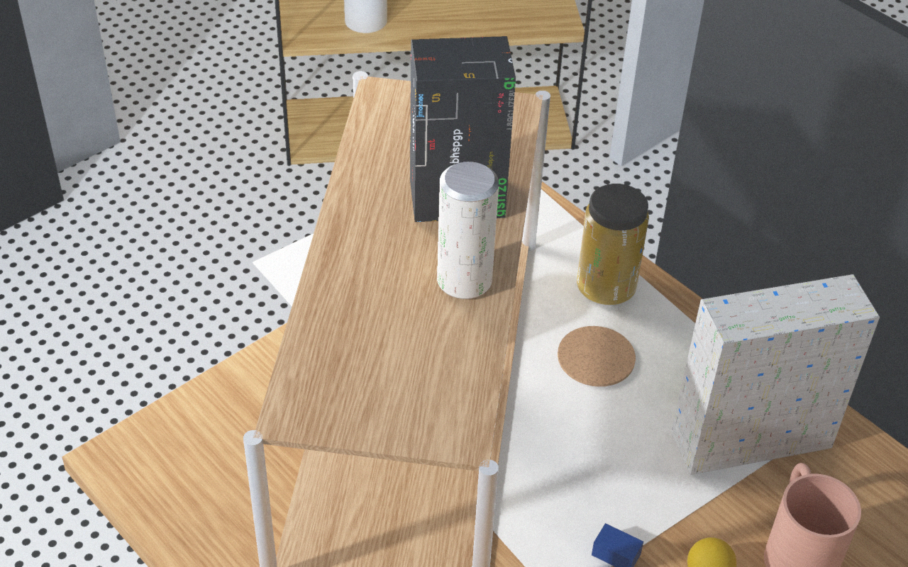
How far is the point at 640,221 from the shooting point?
1572mm

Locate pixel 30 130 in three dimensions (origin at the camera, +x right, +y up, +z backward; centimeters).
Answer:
(-87.9, 31.9, -290.5)

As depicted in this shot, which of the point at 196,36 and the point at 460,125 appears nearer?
the point at 460,125

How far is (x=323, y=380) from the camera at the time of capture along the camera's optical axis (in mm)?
1260

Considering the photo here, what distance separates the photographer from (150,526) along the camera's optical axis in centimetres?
142.7

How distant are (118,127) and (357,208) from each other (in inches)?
78.19

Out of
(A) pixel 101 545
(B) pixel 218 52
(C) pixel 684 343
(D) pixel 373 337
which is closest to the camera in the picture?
(D) pixel 373 337

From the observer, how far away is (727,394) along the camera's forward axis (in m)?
1.40

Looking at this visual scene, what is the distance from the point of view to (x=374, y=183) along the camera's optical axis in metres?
1.45

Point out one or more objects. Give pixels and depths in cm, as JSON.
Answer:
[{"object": "block", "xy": [616, 547], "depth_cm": 139.5}, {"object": "can", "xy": [467, 229], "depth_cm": 126.5}]

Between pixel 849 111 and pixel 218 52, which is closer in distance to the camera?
pixel 849 111

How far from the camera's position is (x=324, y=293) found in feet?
4.38

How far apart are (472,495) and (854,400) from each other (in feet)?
2.68

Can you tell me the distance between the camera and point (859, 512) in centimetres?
134.4

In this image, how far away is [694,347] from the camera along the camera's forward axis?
4.646ft

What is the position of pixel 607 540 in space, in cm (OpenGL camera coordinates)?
(15.4, -25.8, -140.1)

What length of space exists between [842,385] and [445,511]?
1.404 ft

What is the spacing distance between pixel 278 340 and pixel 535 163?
36.0 cm
